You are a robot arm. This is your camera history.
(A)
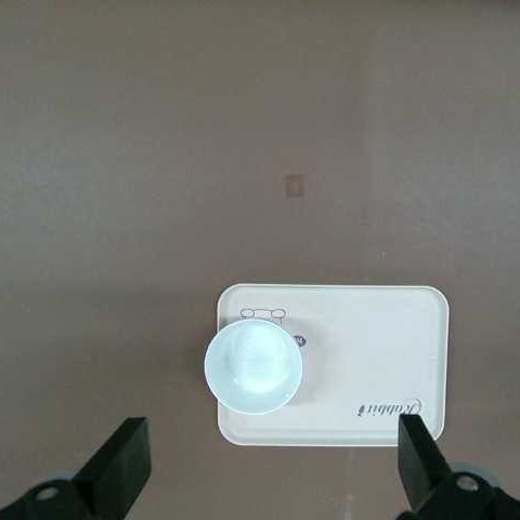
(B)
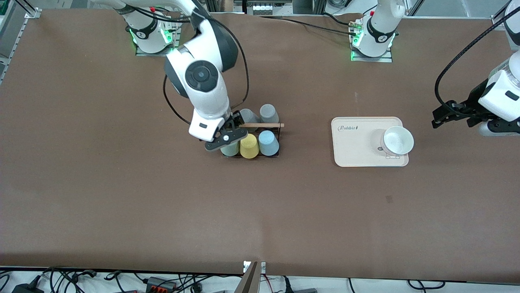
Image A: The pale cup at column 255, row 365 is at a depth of five hundred fifty-one millimetres.
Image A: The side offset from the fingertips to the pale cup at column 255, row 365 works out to fifty-two millimetres left.
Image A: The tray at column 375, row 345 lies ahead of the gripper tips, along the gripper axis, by three hundred ninety-five millimetres.
